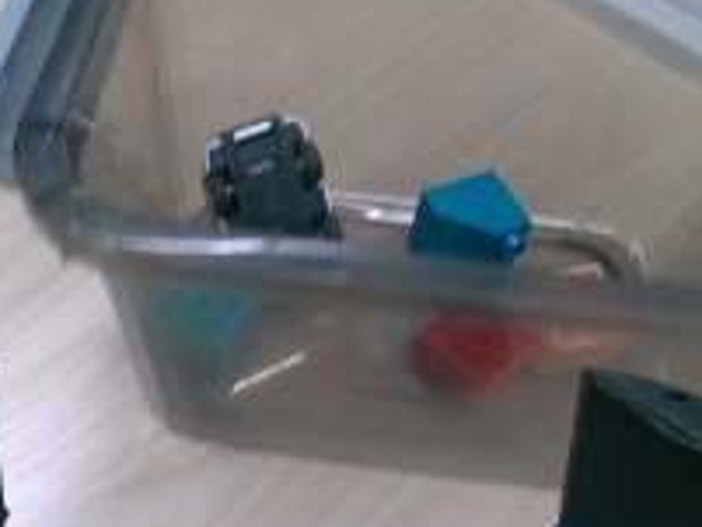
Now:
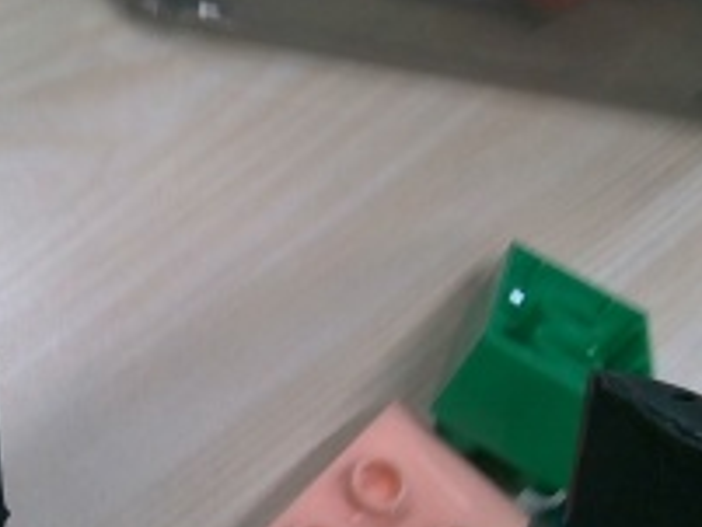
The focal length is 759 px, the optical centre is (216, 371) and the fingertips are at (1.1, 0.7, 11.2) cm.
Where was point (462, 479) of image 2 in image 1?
out of view
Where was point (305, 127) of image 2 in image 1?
[298, 508]
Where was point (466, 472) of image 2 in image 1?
out of view
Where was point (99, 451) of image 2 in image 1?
out of view
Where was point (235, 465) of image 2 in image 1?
out of view
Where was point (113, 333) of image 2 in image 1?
out of view
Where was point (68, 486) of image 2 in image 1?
out of view
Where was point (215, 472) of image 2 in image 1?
out of view
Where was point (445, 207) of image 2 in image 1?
out of view
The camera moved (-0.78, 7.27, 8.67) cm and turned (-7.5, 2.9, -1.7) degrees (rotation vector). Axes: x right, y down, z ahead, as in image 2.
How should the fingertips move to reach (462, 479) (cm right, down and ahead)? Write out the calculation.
Same point in image 1: out of view, so can't triangulate
Depth: about 12.9 cm
Right of the camera = (x - centre x) * depth / focal length = (462 - 216) * 12.9 / 759 = 4.2 cm
Down from the camera = (y - centre y) * depth / focal length = (479 - 371) * 12.9 / 759 = 1.8 cm
From the fingertips = (right, down, depth) - fingertips = (4.2, 1.8, 12.9) - (1.1, 0.7, 11.2) = (3.1, 1.1, 1.7) cm
Would the fingertips close on that exact spot? maybe
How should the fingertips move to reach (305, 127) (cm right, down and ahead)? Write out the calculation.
Same point in image 1: (298, 508)
Lens distortion: small
With the camera's turn undone = (298, 508) rotated by (7.5, -2.9, 1.7) degrees = (256, 409)
Disparity in y = 409 - 127 = 282 px
Pixels from centre = 409 - 371 = 38 px
Depth = (focal length * move down - pixels from centre * move ahead) / disparity = (759 * 7.27 - 38 * 8.67) / 282 = (5517.93 - 329.46) / 282 = 5188.47 / 282 = 18.4 cm
Right of the camera = (x - centre x) * depth / focal length = (305 - 216) * 18.4 / 759 = 2.2 cm
Down from the camera = (y - centre y) * depth / focal length = (127 - 371) * 18.4 / 759 = -5.9 cm
From the fingertips = (right, down, depth) - fingertips = (2.2, -5.9, 18.4) - (1.1, 0.7, 11.2) = (1.1, -6.6, 7.2) cm
Would the fingertips close on that exact spot? no
